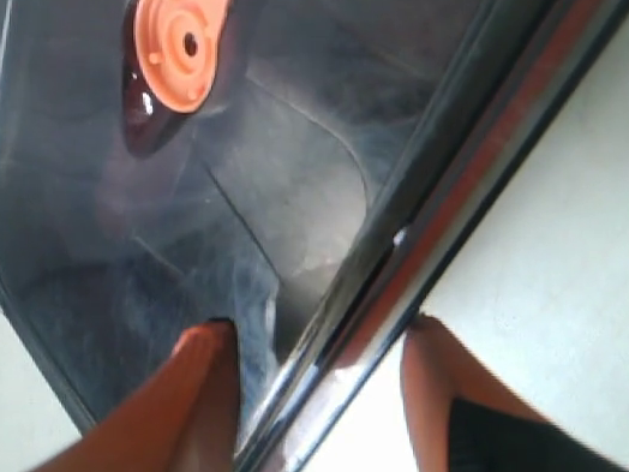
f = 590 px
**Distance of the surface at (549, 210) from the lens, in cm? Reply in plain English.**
The depth of the surface at (549, 210) is 17.2 cm.

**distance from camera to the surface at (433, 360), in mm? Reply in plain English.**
The surface at (433, 360) sits 98 mm from the camera.

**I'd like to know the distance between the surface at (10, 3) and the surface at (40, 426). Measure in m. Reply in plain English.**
The straight-line distance between the surface at (10, 3) and the surface at (40, 426) is 0.251 m.

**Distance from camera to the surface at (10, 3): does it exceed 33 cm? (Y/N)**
N

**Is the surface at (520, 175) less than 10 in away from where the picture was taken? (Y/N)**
Y

